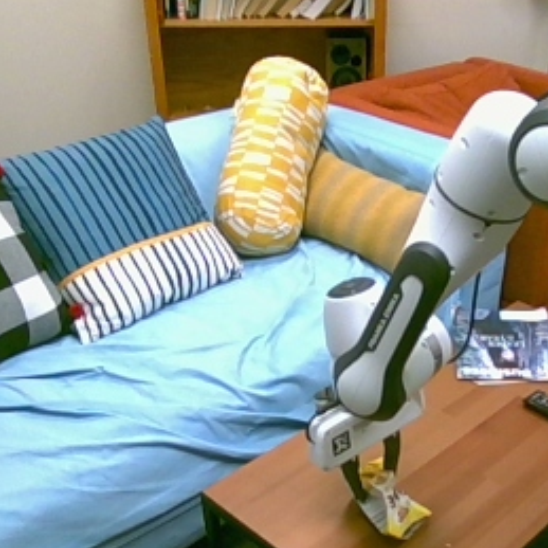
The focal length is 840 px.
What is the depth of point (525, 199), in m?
0.88
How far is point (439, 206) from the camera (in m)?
0.91
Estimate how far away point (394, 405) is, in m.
1.02
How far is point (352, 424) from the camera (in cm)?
118.4
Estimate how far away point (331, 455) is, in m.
1.18
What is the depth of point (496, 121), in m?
0.84
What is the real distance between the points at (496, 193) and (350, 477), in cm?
52.2
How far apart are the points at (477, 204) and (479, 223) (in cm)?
2.4
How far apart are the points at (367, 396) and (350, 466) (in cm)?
23.4
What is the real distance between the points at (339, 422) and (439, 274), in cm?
32.7
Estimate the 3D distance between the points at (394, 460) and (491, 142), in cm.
57.2
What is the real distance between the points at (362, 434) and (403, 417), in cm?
7.8
